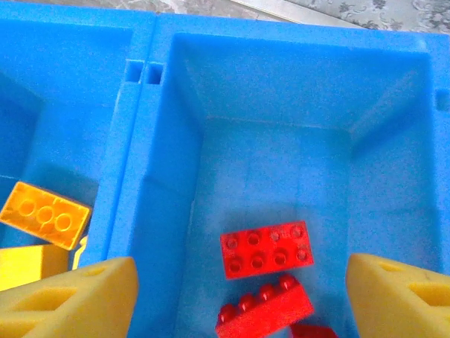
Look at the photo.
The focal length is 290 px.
**If you covered the half of the photo that doesn't show the yellow brick @ (27, 263), which half would stay visible, left or right?
A) left B) right**
A

**In a left-right flipped copy of this image, is the orange-yellow brick @ (33, 211) to the left or right of the gripper?
A) right B) left**
A

